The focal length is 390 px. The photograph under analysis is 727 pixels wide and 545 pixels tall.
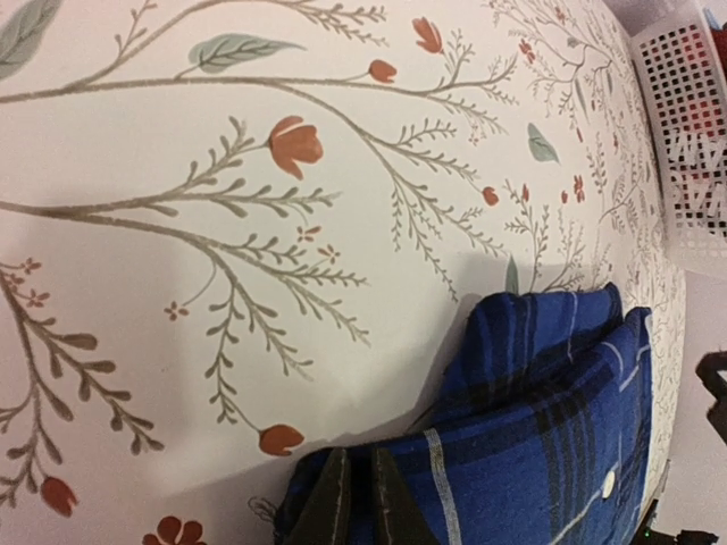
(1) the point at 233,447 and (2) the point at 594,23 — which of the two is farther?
(2) the point at 594,23

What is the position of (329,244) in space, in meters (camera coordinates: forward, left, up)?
(0.099, 0.008, 0.006)

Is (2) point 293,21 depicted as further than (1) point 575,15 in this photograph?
No

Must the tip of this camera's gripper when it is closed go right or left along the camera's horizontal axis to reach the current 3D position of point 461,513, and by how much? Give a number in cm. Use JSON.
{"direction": "right", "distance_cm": 2.7}

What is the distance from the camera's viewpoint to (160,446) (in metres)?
0.072

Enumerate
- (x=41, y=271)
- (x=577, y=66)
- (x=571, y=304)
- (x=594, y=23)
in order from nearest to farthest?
1. (x=41, y=271)
2. (x=571, y=304)
3. (x=577, y=66)
4. (x=594, y=23)

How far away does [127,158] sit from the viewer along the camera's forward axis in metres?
0.070

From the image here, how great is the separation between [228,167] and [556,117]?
6.92 inches

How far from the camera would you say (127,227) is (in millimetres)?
71

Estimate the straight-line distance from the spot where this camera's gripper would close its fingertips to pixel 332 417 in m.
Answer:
0.015

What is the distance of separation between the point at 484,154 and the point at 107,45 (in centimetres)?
12.8

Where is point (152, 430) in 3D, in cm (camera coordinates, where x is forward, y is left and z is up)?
(7.2, 4.5, -3.6)

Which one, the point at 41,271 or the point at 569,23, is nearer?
the point at 41,271

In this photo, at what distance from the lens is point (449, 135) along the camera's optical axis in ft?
0.416

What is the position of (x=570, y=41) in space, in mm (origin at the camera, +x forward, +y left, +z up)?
(210, -146, 156)

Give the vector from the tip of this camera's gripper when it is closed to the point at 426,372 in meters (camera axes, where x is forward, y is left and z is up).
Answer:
(0.025, -0.021, 0.018)

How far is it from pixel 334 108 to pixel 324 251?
4.0 centimetres

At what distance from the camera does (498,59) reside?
15.0 centimetres

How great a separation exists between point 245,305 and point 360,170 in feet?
0.158

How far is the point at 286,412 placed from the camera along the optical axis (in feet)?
0.298

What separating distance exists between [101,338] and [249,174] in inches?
1.95

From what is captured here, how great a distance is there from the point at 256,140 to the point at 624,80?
1.267ft

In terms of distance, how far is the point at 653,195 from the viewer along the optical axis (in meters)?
0.324

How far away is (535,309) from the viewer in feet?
0.421

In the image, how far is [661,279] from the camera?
13.36 inches

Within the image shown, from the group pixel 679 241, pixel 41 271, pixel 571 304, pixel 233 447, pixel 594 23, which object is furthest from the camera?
pixel 679 241

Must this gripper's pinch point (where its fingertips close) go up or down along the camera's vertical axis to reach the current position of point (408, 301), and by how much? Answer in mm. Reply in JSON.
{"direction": "up", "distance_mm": 42}
